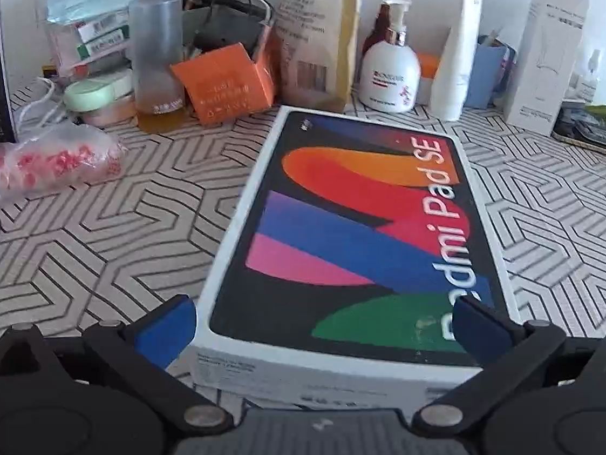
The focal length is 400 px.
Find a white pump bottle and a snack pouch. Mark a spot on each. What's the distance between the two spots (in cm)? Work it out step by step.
White pump bottle: at (392, 68), depth ~ 46.5 cm
Snack pouch: at (321, 17), depth ~ 38.1 cm
Gap across the image ~ 8.9 cm
Depth gap = 46.5 - 38.1 = 8.4 cm
Total distance = sqrt(gap across the image**2 + depth gap**2) = sqrt(8.9**2 + 8.4**2) = 12.2 cm
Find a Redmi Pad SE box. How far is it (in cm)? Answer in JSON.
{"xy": [359, 243], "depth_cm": 23.8}
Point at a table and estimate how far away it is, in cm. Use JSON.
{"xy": [586, 249], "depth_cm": 32.2}
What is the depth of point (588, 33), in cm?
52.6
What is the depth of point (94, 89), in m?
0.374
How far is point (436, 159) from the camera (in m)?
0.331
